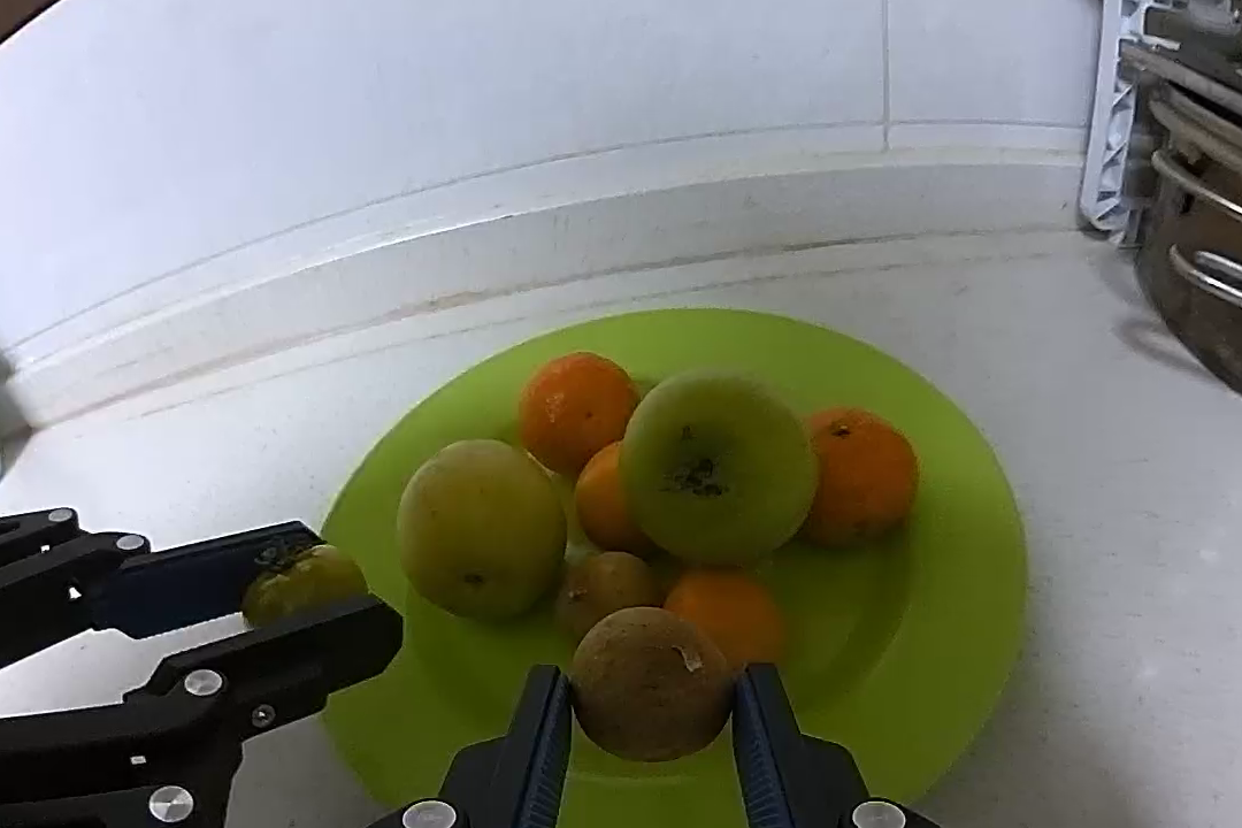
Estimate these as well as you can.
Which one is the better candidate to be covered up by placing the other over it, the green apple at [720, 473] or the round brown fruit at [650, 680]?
The round brown fruit
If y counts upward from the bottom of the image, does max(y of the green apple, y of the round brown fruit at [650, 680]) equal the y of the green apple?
Yes
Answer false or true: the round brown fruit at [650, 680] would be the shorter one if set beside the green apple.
True
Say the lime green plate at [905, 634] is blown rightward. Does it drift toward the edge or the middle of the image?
The edge
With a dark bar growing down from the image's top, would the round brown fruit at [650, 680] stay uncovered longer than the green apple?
Yes
